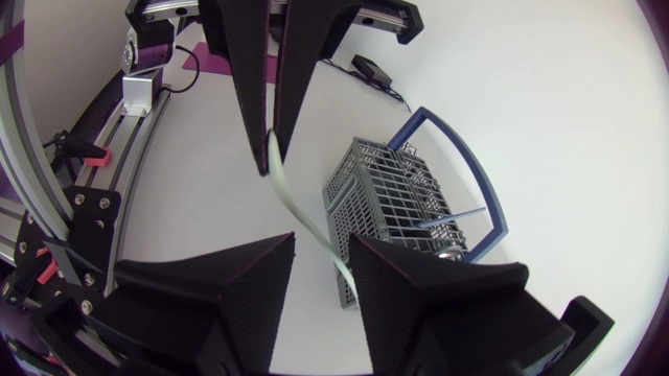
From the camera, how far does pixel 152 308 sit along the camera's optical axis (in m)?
0.033

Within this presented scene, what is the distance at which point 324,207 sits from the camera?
0.387 metres

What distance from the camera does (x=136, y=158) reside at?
0.245 meters

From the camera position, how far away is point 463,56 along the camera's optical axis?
2.432ft

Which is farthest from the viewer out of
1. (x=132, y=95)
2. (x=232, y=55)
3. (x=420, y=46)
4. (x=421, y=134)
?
(x=420, y=46)

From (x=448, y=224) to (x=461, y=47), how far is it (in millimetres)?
836

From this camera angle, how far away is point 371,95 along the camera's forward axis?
35.17 inches

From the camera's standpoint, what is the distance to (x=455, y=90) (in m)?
0.788

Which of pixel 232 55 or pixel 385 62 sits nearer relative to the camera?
pixel 232 55

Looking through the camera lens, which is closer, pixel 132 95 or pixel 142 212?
pixel 142 212

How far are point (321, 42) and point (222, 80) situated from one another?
548 mm

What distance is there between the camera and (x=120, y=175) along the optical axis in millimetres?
217

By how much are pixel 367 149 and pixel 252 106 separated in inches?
10.82

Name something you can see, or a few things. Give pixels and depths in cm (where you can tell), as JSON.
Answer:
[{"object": "green utensil", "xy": [303, 218]}, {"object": "blue utensil", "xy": [451, 217]}, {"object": "basket", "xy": [382, 193], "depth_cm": 28.5}]

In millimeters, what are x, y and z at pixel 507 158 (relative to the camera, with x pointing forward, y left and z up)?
(597, -585, 57)

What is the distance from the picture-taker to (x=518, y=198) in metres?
0.549

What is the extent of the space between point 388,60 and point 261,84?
1276 millimetres

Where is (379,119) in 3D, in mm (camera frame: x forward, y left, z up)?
(752, -180, 185)
